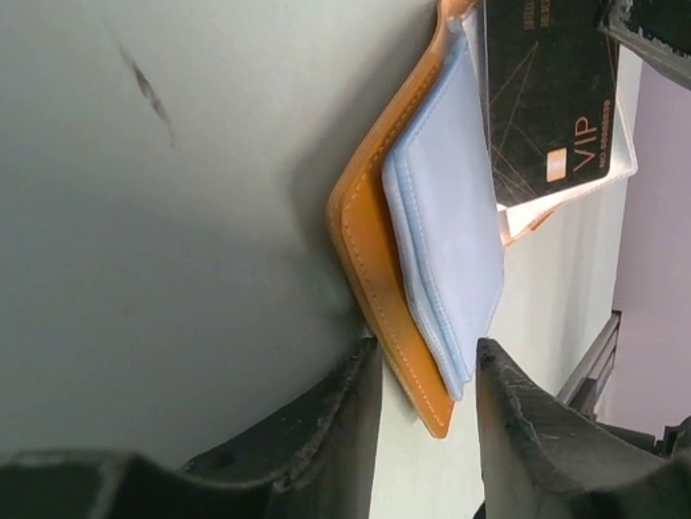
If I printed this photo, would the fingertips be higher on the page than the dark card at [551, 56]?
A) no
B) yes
A) no
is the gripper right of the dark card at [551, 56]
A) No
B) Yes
A) No
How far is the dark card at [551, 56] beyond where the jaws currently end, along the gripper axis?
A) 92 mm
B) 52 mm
A) 92 mm
